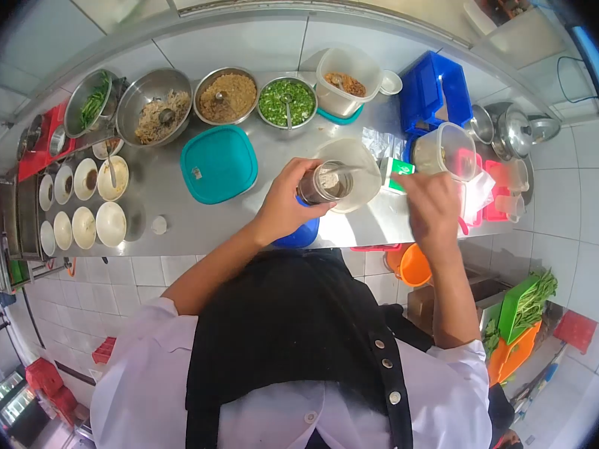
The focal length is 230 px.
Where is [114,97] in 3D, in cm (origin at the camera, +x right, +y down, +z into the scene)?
(-53.3, -38.0, 42.9)

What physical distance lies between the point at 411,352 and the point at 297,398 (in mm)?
187

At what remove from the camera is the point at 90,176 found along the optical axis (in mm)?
596

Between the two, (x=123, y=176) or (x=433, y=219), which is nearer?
(x=433, y=219)

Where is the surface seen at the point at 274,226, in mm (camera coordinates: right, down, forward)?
(-42, 3, 384)

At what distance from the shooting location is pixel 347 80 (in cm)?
60.9

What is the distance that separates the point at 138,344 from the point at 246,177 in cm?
39.6

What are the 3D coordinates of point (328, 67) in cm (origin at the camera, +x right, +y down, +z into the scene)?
(9.3, -50.1, 60.7)

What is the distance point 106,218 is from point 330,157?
755mm

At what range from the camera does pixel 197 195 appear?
19.04 inches

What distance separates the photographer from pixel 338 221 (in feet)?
2.368

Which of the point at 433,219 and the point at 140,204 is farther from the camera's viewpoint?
the point at 140,204

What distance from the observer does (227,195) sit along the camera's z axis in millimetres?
496

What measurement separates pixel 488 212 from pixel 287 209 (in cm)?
93.9

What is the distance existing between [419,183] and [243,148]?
372 millimetres

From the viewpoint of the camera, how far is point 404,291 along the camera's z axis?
1688 millimetres

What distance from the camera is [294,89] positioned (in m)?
0.609

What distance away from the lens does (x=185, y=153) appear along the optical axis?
18.29 inches

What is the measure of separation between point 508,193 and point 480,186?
300 mm

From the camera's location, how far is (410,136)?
0.698 m
